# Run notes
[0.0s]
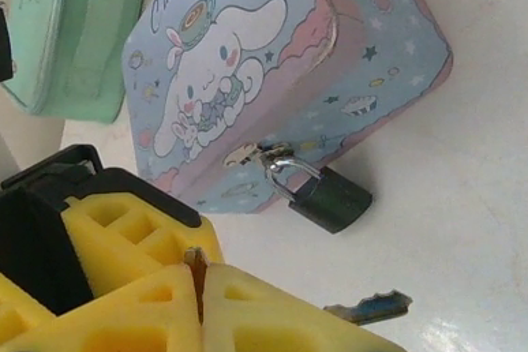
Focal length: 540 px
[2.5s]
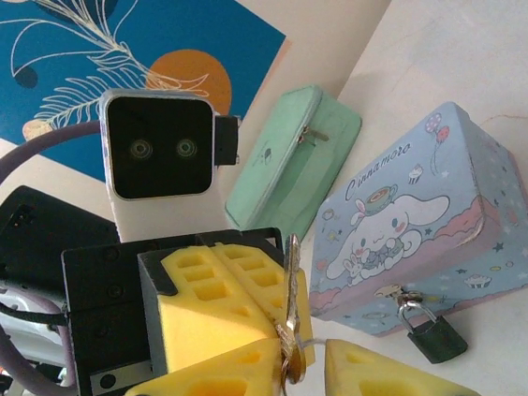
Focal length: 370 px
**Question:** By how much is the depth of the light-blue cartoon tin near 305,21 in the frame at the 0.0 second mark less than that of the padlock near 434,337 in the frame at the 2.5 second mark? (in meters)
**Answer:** 0.050 metres

